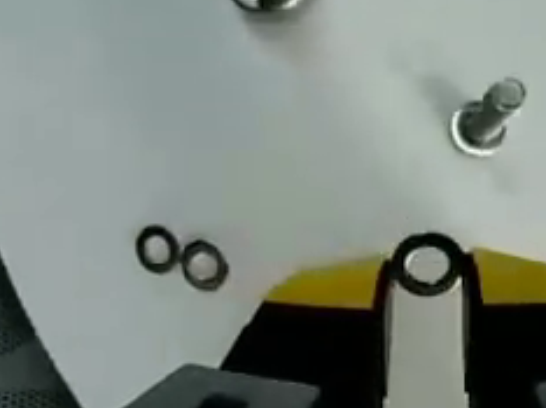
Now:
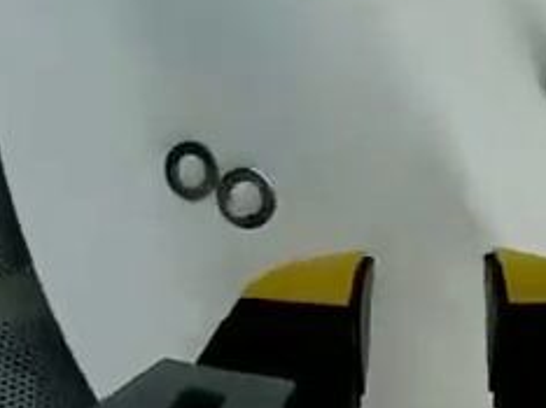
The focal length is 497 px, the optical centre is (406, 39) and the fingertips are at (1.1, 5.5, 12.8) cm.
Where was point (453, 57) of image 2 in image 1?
[359, 122]
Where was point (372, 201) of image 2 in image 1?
[308, 254]
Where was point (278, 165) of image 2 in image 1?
[226, 232]
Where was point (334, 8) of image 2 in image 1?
[251, 94]
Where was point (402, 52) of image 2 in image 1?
[314, 124]
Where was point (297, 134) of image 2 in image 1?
[238, 205]
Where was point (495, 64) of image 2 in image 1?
[401, 123]
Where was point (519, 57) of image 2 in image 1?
[420, 113]
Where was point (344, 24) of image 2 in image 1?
[261, 107]
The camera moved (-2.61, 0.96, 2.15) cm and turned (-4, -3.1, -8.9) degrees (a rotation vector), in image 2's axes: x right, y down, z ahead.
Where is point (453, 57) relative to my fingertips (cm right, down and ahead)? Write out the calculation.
In image 1: (359, 122)
Lens distortion: small
With the camera's turn undone = (359, 122) rotated by (4, 3.1, 8.9) degrees = (377, 80)
Parallax in x = 377 − 453 = -76 px
Pixels from centre = 377 − 406 = -29 px
Depth = (focal length × move right − pixels from centre × move ahead) / parallax = (497 × (-2.61) − (-29) × 2.15) / (-76) = (-1297.17 − (-62.35)) / (-76) = -1234.82 / (-76) = 16.2 cm
Right of the camera = (x − centre x) × depth / focal length = (453 − 406) × 16.2 / 497 = 1.5 cm
Down from the camera = (y − centre y) × depth / focal length = (57 − 39) × 16.2 / 497 = 0.6 cm
Offset = (right, down, depth) − fingertips = (1.5, 0.6, 16.2) − (1.1, 5.5, 12.8) = (0.4, -4.9, 3.4) cm
If I closed now, would that point be between the fingertips? no
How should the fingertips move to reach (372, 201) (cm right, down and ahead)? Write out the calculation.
In image 1: (308, 254)
Lens distortion: too large to triangulate
Depth by eye ≈ 14.4 cm
Right of the camera ≈ -1.1 cm
Down from the camera ≈ 4.9 cm
Offset = (right, down, depth) − fingertips = (-1.1, 4.9, 14.4) − (1.1, 5.5, 12.8) = (-2.2, -0.6, 1.6) cm
If I closed now, would that point be between the fingertips? no
